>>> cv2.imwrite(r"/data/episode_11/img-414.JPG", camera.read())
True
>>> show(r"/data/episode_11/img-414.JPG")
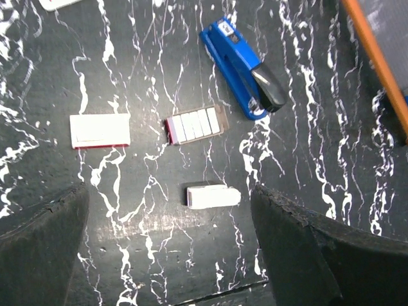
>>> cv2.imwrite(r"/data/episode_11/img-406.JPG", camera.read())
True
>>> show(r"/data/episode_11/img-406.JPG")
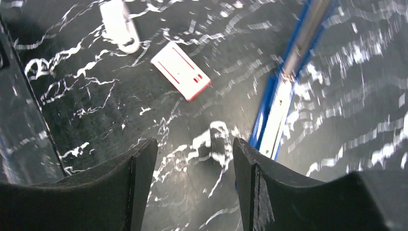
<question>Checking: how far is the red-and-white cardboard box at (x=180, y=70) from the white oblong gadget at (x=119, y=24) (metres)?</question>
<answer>0.091 m</answer>
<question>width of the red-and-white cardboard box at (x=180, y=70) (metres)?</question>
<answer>0.038 m</answer>
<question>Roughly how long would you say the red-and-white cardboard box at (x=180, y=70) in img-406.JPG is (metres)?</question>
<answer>0.073 m</answer>
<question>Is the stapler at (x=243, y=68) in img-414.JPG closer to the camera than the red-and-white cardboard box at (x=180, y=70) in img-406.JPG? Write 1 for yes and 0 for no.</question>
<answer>0</answer>
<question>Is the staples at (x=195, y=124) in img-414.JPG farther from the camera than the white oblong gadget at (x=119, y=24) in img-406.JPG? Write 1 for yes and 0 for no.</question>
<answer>1</answer>
